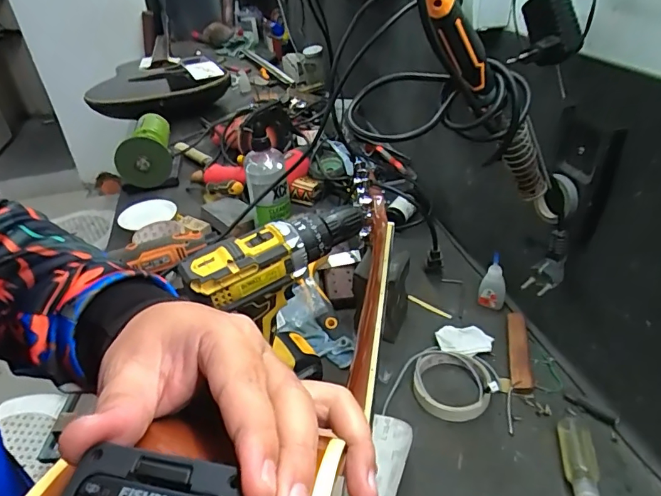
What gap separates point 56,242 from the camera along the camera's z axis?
0.312 metres

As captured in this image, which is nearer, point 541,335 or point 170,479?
point 170,479

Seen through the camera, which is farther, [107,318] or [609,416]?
[609,416]

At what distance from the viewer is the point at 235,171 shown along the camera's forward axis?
90.3 cm

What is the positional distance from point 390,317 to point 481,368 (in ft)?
0.408

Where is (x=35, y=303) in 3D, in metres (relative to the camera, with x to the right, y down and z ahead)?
(-0.174, 0.033, 0.273)

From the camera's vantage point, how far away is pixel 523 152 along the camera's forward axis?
0.415 meters

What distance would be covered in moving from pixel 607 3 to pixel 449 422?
41.4 centimetres

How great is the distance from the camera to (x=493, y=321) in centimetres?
60.9

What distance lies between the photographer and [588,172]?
1.427ft

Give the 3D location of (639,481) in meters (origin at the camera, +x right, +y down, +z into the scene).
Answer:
(0.291, 0.220, 0.435)

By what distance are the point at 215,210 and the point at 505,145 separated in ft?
1.828

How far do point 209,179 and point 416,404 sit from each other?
613 mm

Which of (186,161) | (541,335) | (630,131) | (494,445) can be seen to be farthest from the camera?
(186,161)

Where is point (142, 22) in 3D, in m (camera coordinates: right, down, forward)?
(-0.944, -1.130, 2.319)

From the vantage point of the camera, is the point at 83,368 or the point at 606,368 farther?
the point at 606,368

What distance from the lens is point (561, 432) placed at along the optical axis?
1.550ft

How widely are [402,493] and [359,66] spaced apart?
97.0 centimetres

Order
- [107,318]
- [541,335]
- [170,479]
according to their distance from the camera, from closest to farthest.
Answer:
[170,479], [107,318], [541,335]

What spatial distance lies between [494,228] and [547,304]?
0.446 feet

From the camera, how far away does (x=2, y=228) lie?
1.020 feet

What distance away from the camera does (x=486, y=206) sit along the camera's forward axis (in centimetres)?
65.3

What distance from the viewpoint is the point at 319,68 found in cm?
142.1
